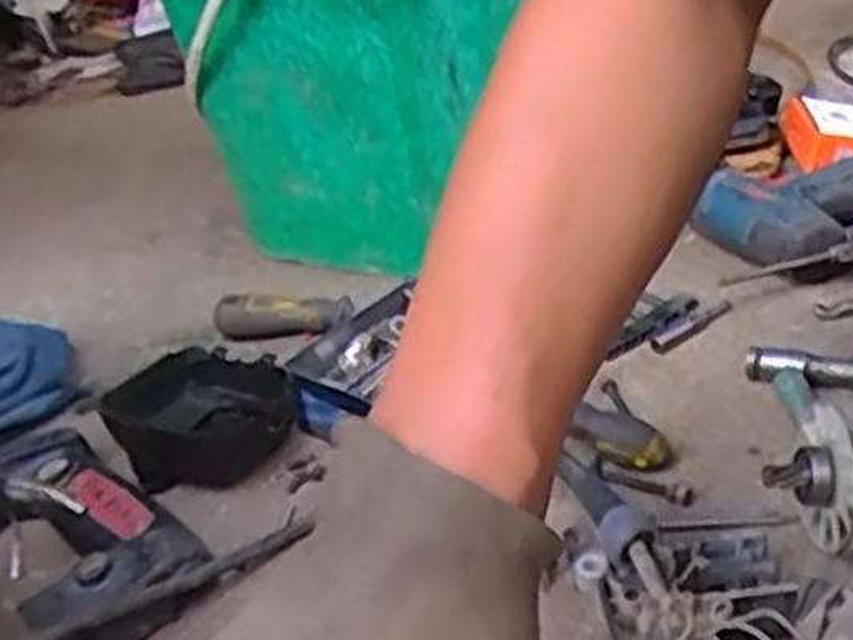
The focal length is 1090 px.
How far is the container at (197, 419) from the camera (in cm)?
70.7
